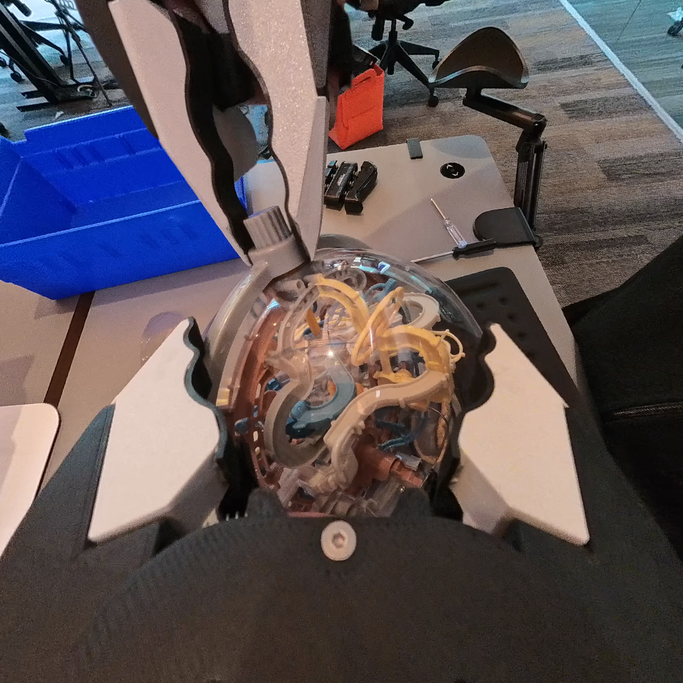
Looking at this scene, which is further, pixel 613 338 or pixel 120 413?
pixel 613 338

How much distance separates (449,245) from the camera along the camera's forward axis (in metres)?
0.370

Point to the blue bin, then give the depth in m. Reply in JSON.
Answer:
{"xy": [92, 207], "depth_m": 0.457}

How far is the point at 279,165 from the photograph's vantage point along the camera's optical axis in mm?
120

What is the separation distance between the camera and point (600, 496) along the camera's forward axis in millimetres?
59

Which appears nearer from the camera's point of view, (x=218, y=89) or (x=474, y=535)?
(x=474, y=535)

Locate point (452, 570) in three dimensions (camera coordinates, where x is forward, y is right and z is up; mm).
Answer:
(46, 18, -37)

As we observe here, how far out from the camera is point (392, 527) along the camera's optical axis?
0.051 metres

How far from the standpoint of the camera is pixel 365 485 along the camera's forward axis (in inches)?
4.77

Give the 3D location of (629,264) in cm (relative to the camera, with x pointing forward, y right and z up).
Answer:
(119.2, 119.9, 32.2)

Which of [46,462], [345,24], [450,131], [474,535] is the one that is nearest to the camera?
[474,535]

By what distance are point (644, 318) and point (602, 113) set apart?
2.192m

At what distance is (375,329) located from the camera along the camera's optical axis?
0.136 metres

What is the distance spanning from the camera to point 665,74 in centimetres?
167.6

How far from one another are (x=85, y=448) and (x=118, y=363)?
34.2cm

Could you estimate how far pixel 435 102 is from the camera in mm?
1704

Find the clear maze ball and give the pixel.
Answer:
(343, 373)

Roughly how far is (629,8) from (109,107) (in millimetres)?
3715

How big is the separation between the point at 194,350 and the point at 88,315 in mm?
392

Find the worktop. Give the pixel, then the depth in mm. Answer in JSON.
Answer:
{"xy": [399, 207], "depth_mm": 406}
